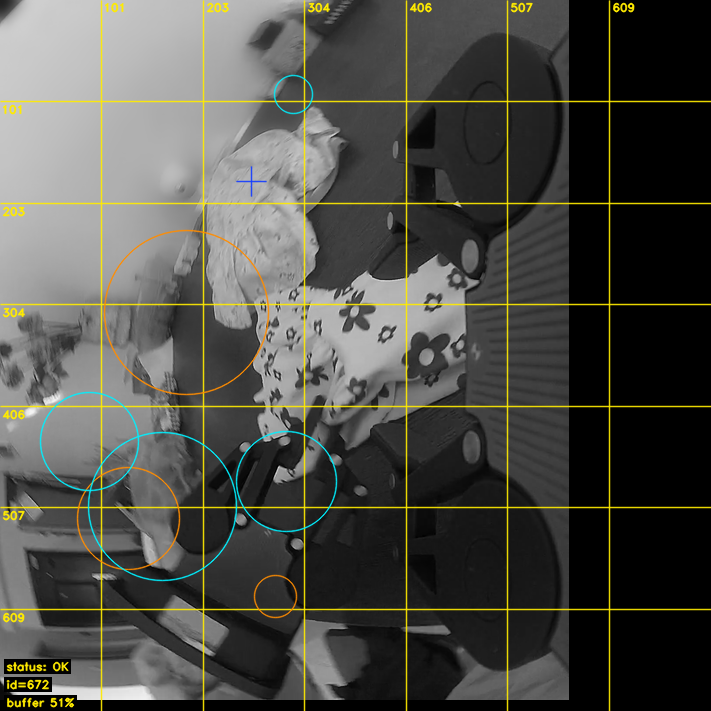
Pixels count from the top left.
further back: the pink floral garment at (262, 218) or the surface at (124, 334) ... the surface at (124, 334)
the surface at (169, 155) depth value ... 57 cm
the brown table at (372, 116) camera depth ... 28 cm
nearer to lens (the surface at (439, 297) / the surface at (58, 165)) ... the surface at (439, 297)
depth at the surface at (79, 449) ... 189 cm
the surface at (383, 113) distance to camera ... 26 cm
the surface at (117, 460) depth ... 216 cm
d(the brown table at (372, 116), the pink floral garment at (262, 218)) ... 17 cm
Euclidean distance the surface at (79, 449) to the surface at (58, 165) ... 207 cm
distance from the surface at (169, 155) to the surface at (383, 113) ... 51 cm
